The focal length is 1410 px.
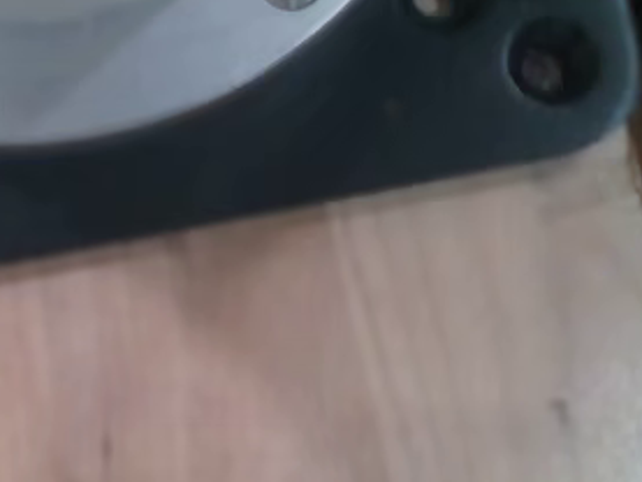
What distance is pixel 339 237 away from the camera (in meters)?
0.189

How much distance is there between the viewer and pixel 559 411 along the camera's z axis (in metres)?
0.191

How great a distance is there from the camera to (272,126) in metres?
0.185

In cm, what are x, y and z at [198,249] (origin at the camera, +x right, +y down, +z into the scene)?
(-1.6, 0.1, 18.5)

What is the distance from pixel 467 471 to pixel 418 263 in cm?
2.8

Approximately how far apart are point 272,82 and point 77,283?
0.037 m

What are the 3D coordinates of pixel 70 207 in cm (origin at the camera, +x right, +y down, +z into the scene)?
(-3.2, -0.4, 17.9)

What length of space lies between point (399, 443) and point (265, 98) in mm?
48

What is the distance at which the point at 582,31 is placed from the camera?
7.66 inches

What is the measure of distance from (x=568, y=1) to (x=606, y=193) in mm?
26

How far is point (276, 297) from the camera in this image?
186 millimetres

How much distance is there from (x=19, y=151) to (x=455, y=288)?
2.38 inches

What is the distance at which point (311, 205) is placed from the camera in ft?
0.618

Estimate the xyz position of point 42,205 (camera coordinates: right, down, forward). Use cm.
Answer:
(-3.6, -0.5, 17.9)

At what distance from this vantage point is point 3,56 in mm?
168

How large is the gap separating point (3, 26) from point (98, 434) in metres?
0.053

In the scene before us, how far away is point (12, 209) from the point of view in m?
0.178

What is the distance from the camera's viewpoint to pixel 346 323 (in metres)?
0.188
